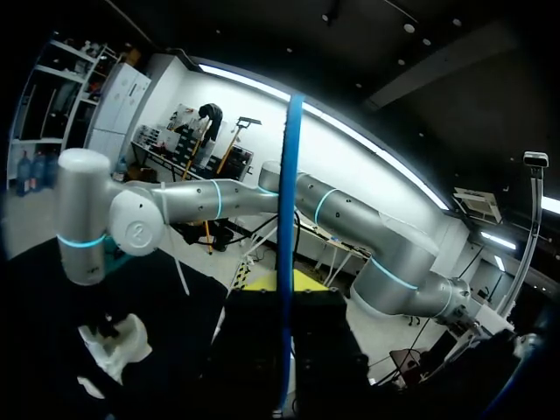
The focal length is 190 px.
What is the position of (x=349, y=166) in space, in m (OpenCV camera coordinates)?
(1.177, -0.705, 3.129)

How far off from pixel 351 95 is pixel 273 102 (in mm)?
1386

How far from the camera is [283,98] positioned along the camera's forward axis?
2.684m

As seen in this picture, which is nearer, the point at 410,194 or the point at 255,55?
the point at 255,55

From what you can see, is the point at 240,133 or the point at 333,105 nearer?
the point at 333,105

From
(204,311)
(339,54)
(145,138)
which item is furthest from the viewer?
(145,138)

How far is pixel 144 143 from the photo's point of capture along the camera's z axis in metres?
2.716

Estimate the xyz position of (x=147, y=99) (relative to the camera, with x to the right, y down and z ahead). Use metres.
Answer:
(-2.512, -1.958, 2.249)

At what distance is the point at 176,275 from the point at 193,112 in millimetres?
3455

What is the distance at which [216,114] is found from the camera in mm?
2247

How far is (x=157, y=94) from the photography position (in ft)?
8.074

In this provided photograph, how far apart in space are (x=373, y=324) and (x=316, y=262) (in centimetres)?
164.4

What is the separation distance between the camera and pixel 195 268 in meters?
1.830

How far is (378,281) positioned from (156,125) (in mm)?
4339

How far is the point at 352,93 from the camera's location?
8.561 ft

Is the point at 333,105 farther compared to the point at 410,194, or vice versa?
the point at 410,194

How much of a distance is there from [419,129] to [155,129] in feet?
17.313

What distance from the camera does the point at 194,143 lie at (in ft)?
8.424

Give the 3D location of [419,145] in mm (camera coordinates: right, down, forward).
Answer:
(2699, -1200, 2803)

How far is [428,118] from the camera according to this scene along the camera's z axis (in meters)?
2.212

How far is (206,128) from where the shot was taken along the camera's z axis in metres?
2.451

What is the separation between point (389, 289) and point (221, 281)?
1.985 meters

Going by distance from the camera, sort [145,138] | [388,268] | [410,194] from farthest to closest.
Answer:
[410,194] > [145,138] > [388,268]
